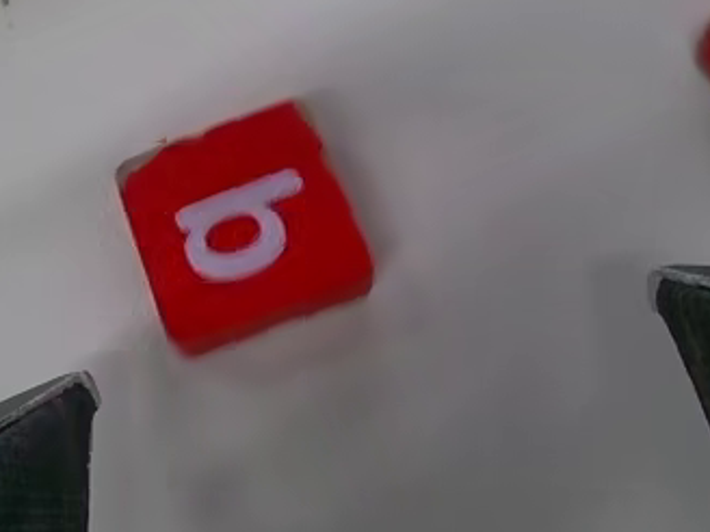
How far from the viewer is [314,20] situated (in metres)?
0.141

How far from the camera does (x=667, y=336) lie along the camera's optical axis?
12.6cm

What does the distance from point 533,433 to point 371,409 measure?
2.3cm

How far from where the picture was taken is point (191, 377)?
0.119m

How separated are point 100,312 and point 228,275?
20 millimetres

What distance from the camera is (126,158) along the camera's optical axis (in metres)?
0.129

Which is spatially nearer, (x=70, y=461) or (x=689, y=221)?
(x=70, y=461)

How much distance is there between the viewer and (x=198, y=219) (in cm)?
12.2

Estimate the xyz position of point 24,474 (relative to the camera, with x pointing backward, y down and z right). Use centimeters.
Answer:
(-8.0, 2.0, -3.2)

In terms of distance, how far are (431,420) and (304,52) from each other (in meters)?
0.062

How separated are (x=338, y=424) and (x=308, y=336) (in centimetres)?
1.3

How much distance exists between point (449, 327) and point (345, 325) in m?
0.015

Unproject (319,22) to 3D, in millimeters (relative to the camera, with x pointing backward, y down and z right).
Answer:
(-141, -39, -6)

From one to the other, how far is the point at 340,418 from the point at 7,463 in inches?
2.08

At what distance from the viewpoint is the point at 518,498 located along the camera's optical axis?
0.118 m

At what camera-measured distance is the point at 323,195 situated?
0.409ft

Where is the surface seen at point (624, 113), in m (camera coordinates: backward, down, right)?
(-0.139, -0.024, 0.042)

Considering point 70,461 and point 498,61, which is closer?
point 70,461

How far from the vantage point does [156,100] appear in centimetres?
13.3

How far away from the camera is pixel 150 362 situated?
11.9 cm

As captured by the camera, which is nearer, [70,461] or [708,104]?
[70,461]
